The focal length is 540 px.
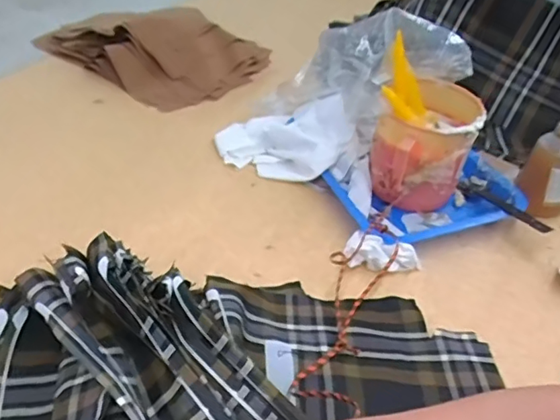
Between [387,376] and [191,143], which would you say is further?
[191,143]

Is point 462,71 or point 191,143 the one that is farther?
point 191,143

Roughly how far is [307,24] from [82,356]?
1.250m

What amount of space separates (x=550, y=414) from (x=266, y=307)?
261 millimetres

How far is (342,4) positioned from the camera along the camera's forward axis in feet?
4.435

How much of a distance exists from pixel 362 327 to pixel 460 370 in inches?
3.76

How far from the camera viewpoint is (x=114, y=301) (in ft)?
1.355

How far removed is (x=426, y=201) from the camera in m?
0.657

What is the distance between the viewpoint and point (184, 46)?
819 mm

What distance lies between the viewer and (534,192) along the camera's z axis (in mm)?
639

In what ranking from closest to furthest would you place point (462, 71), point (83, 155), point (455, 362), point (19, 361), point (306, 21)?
point (19, 361) → point (455, 362) → point (462, 71) → point (83, 155) → point (306, 21)

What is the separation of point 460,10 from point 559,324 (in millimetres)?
462

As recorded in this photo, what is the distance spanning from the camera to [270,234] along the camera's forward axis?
62.3cm

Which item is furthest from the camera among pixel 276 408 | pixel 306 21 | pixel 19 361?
pixel 306 21

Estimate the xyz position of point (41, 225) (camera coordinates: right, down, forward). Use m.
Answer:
(-0.266, 0.017, 0.602)

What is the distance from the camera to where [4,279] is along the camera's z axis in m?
0.535

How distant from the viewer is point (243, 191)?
0.681m

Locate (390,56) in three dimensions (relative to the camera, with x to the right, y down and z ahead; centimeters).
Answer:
(12.4, -17.3, 60.6)

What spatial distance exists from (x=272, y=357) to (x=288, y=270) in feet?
0.419

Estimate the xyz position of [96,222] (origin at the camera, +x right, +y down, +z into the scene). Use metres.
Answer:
(-0.210, 0.014, 0.616)

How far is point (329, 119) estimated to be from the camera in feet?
2.344

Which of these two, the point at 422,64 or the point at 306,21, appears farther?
the point at 306,21

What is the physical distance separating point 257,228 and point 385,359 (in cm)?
21.9
